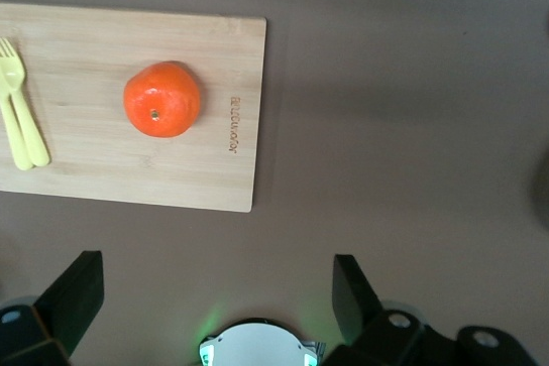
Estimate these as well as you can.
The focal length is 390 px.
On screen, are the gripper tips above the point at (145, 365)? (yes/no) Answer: Yes.
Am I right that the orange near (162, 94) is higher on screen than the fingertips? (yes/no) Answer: Yes.
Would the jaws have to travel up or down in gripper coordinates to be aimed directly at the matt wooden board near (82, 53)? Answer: up
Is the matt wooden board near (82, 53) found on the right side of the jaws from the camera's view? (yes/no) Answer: No.
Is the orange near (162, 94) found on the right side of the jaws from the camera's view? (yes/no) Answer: No.
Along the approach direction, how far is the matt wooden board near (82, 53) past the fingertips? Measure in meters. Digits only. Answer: 0.260
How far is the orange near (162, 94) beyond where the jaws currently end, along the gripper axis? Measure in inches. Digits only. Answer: 8.4
